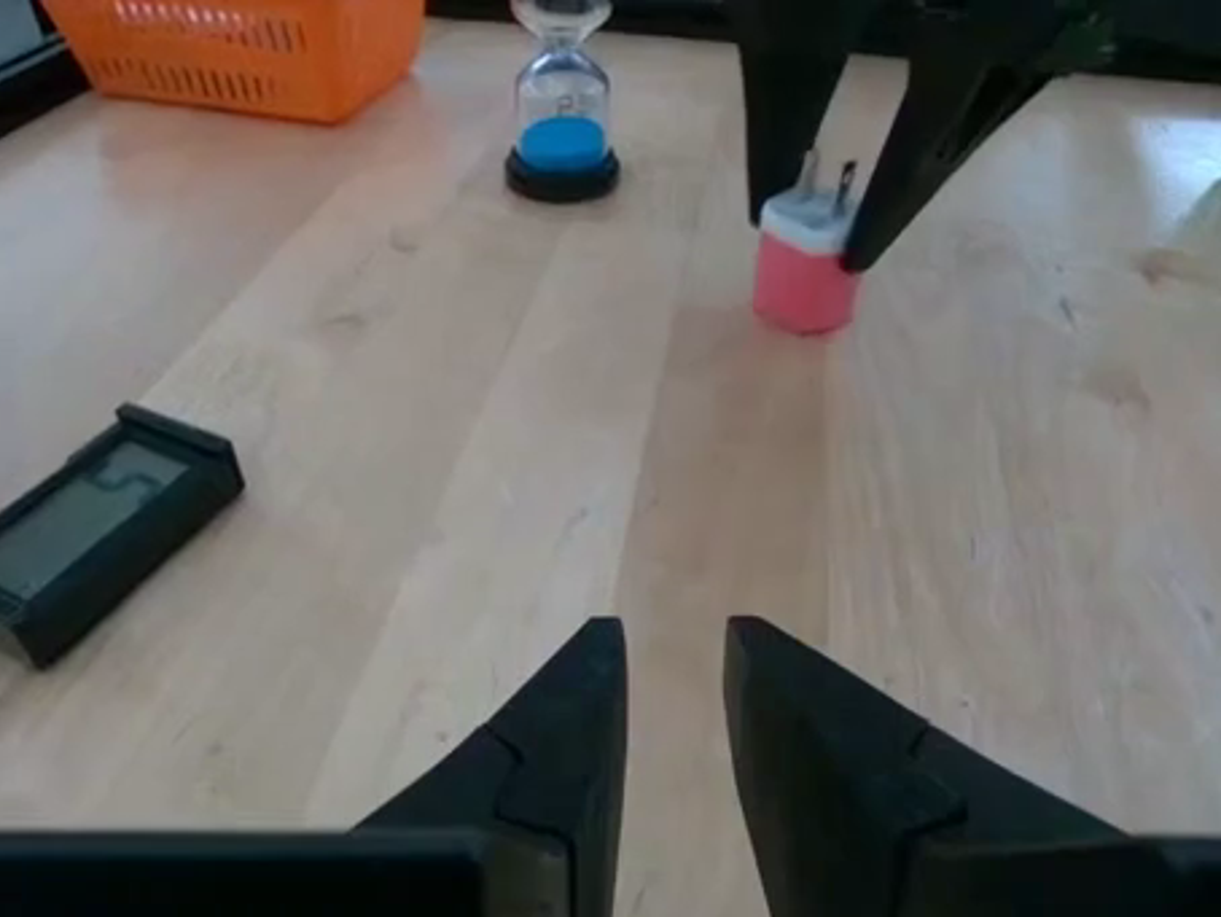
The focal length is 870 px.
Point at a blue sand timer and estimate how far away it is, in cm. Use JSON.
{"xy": [560, 165], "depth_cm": 33.1}
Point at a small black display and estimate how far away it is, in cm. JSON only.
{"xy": [28, 579], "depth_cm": 17.5}
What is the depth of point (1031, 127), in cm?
40.0
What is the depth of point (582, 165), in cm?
33.2
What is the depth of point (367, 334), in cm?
26.6
